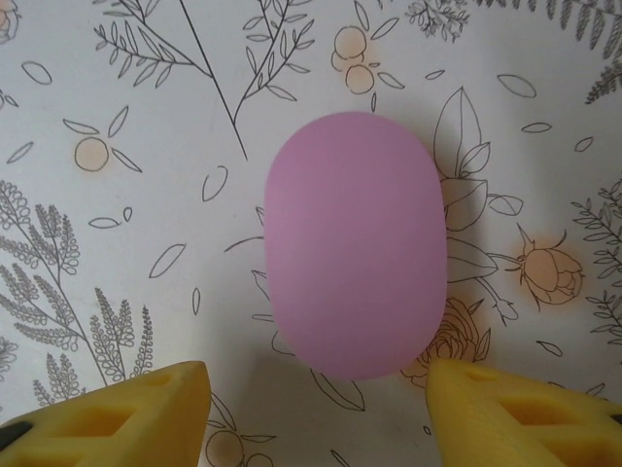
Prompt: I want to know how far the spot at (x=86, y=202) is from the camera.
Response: 0.102 m

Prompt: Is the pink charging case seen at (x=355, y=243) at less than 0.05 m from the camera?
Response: no

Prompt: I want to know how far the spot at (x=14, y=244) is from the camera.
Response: 0.101 m

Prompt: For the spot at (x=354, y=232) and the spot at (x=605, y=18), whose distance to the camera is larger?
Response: the spot at (x=605, y=18)

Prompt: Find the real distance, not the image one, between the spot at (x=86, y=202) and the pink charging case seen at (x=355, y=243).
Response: 0.074 m

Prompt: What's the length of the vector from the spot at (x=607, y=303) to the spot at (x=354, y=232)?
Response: 0.087 m

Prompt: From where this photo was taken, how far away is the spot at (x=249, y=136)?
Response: 0.105 m

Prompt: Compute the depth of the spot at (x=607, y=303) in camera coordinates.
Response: 0.112 m

